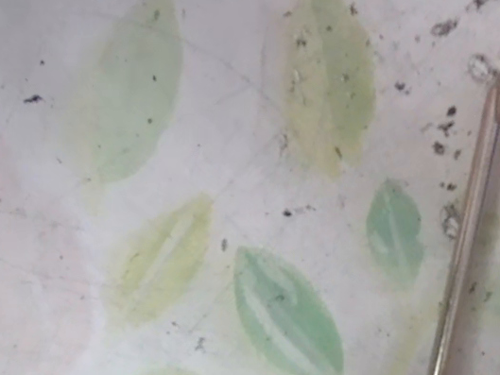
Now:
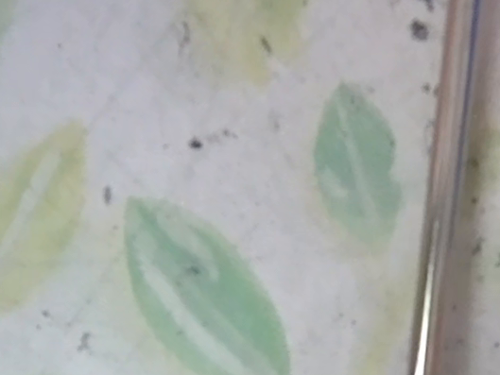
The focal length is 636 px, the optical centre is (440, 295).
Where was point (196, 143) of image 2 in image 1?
[287, 212]
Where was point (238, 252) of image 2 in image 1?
[312, 286]
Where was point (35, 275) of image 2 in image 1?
[168, 297]
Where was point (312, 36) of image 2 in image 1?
[369, 148]
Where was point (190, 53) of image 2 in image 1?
[287, 154]
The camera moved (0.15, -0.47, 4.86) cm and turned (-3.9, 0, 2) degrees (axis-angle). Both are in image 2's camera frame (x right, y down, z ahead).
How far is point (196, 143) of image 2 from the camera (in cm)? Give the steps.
Same point in image 1: (287, 212)
Lens distortion: small, but non-square pixels can throw off triangulation
Depth by eye ~ 10.0 cm
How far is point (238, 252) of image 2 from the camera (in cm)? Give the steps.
Same point in image 1: (312, 286)
Lens distortion: small
Without the rotation = (312, 286) rotated by (3.9, 0, -2) degrees = (311, 247)
Disparity in x = 311 - 238 = 73 px
Pixels from centre = 311 - 440 = -129 px
Depth = (focal length * move right - pixels from centre * move ahead) / disparity = (636 * 0.15 - (-129) * 4.86) / 73 = (95.4 - (-626.94)) / 73 = 722.34 / 73 = 9.9 cm
